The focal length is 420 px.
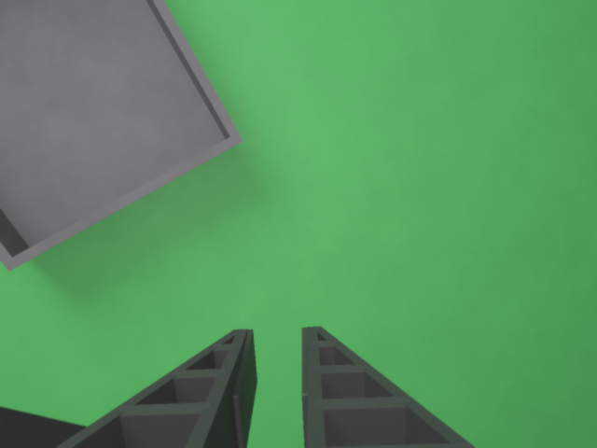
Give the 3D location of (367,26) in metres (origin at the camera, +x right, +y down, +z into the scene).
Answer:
(0.065, -0.183, 0.387)

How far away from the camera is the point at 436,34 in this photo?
0.405 metres

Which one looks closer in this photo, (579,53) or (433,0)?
(433,0)

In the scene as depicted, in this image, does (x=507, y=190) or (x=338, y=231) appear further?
(x=507, y=190)

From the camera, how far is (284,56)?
0.371 metres

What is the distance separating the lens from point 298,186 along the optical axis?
38.8cm

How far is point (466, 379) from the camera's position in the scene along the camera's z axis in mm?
463

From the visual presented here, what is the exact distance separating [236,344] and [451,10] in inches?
16.41

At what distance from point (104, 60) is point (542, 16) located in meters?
0.429

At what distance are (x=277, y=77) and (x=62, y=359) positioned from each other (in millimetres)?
306

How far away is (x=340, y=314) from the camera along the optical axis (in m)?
0.414

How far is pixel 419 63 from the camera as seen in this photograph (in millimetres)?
404

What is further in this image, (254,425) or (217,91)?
(254,425)

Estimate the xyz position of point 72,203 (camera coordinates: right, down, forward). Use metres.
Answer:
(-0.184, -0.016, 0.338)

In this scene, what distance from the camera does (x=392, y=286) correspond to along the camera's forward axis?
425 mm

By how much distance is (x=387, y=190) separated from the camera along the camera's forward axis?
41.1 centimetres

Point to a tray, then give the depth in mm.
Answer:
(95, 115), 335 mm

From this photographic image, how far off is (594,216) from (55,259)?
562 mm
